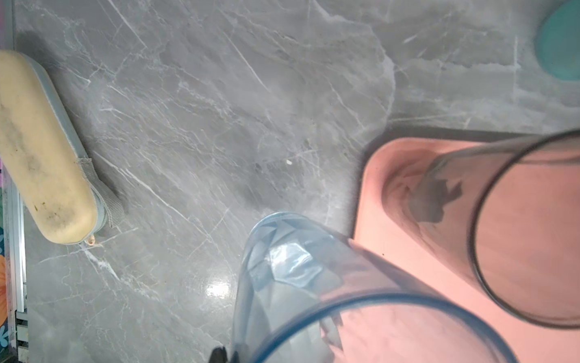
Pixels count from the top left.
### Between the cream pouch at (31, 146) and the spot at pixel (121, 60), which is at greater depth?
spot at pixel (121, 60)

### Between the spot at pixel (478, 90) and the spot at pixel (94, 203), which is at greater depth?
spot at pixel (478, 90)

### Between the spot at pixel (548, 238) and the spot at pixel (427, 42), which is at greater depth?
spot at pixel (427, 42)

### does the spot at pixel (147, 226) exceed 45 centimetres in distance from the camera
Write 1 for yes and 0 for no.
0

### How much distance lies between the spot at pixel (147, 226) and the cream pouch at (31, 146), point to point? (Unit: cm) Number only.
12.7

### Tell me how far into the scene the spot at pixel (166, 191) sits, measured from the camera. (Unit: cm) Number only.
27.0

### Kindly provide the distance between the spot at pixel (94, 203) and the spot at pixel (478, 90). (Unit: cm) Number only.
36.0

